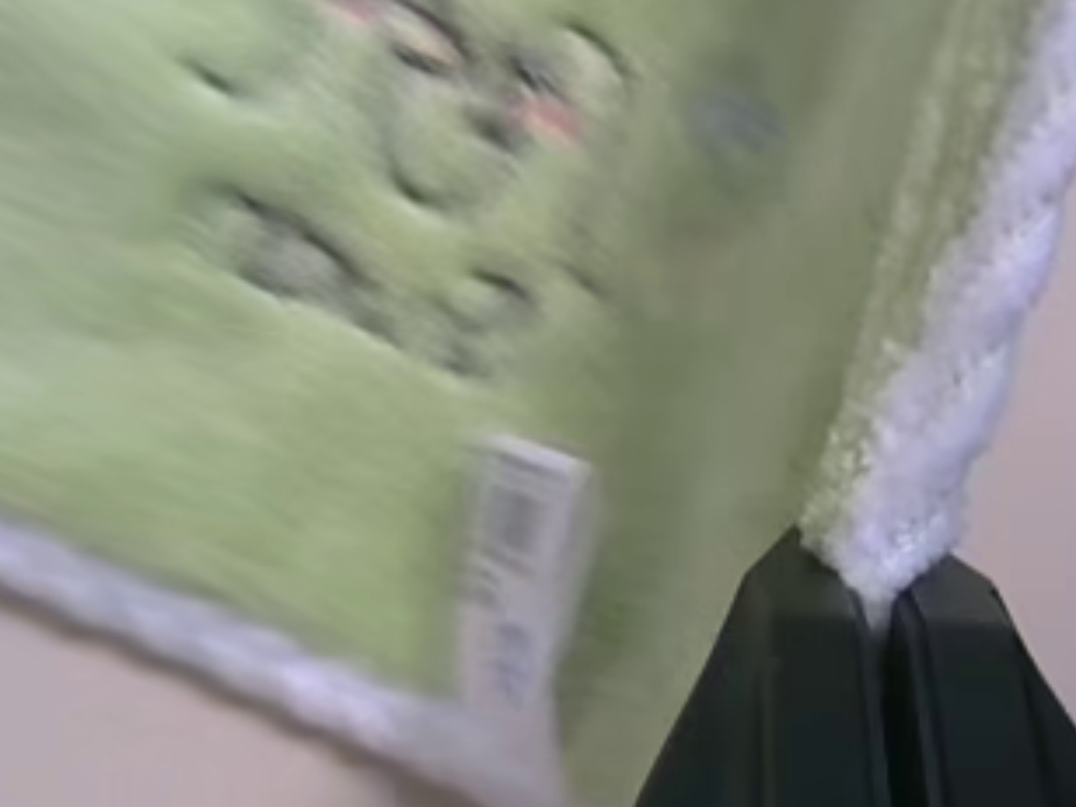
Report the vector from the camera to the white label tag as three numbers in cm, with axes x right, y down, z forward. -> (-2.5, 0.5, 17.5)
